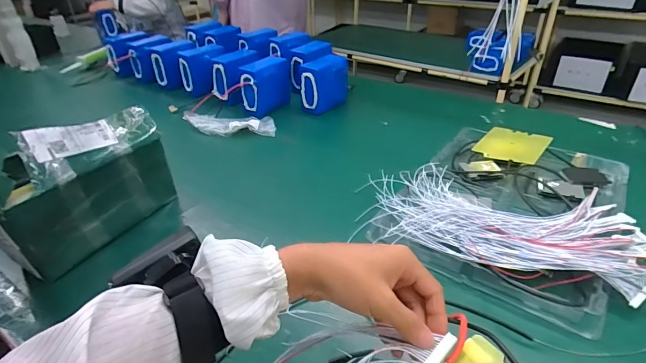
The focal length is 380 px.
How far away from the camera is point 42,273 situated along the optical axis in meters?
0.586

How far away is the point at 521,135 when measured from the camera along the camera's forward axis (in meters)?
0.866

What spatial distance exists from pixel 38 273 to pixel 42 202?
0.370 ft

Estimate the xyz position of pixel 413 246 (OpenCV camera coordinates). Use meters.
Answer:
(0.154, 0.110, 0.653)

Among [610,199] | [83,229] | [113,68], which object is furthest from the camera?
[113,68]

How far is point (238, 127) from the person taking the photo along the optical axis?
1006mm

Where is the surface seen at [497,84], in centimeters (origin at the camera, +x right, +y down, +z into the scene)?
(73.9, -40.9, 162.0)

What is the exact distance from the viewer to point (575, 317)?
511 mm

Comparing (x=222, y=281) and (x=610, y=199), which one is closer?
(x=222, y=281)

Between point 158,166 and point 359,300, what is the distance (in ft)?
1.868

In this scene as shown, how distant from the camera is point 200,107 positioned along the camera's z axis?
1132 millimetres

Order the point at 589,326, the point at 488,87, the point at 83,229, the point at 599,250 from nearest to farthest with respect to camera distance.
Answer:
1. the point at 589,326
2. the point at 599,250
3. the point at 83,229
4. the point at 488,87

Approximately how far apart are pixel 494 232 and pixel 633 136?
620 mm

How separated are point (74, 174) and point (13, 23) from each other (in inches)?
43.33

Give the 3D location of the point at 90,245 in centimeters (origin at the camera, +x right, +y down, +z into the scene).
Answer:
(-38.8, 10.7, 64.0)

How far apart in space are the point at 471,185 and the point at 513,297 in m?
0.276

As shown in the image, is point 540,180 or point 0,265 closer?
point 0,265

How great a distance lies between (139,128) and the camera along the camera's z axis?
0.689 m

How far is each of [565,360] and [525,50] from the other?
1689mm

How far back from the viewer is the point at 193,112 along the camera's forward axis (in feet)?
3.640

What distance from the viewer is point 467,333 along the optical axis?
35.3 centimetres

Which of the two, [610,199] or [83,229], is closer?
[83,229]

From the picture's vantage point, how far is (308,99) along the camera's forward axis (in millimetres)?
1109
